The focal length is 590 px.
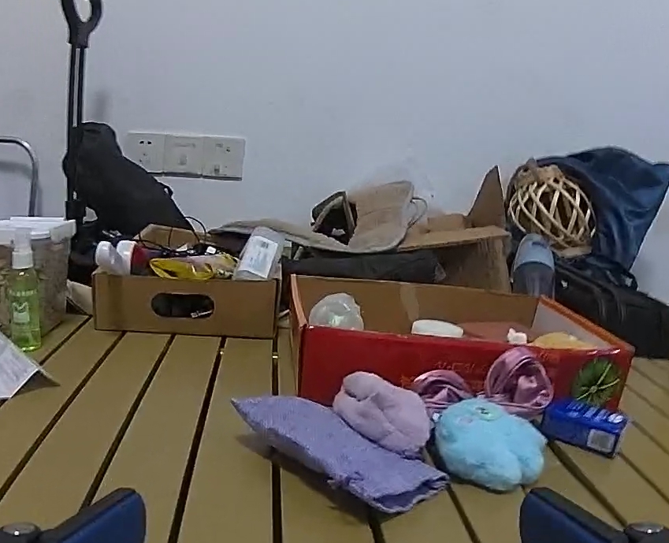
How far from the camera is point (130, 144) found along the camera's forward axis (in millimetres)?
1182

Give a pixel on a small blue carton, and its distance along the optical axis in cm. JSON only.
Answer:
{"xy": [586, 425], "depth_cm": 44.7}

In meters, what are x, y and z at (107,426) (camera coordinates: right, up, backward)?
(-0.173, -0.114, -0.411)

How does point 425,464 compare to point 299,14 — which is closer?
point 425,464

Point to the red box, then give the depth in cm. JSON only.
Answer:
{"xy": [456, 359], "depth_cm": 48.9}

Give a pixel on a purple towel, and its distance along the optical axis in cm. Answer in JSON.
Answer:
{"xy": [337, 453], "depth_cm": 34.8}

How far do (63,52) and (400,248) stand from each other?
2.844ft

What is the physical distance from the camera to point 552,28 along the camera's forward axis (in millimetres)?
1215

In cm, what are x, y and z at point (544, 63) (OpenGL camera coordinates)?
(47.4, 48.7, -122.9)

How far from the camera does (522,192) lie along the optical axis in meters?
1.177

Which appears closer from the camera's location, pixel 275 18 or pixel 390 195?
pixel 390 195

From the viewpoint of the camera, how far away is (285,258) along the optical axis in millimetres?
869

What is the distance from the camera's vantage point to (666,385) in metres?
0.641

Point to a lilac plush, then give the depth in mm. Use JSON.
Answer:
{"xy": [388, 410], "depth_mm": 382}

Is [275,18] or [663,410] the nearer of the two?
[663,410]

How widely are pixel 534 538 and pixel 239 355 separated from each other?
0.505 meters

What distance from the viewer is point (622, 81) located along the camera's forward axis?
4.105ft

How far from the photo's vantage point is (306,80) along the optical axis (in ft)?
3.918

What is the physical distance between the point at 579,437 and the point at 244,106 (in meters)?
0.969

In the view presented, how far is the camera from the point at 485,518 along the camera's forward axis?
34.0cm

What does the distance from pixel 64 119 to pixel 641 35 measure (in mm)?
1355

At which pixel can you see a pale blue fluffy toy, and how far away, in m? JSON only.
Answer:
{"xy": [486, 442], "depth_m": 0.381}
